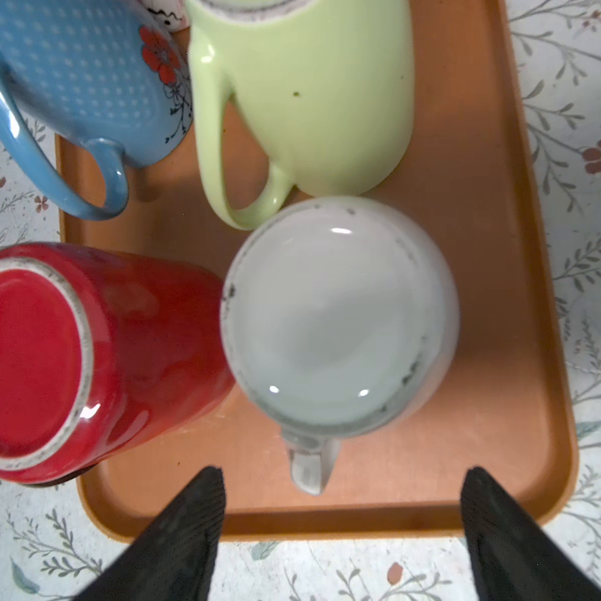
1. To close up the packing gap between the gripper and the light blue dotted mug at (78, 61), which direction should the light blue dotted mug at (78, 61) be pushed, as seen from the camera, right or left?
right
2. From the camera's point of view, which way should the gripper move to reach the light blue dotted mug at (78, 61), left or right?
left
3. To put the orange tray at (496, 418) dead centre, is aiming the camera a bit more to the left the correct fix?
no
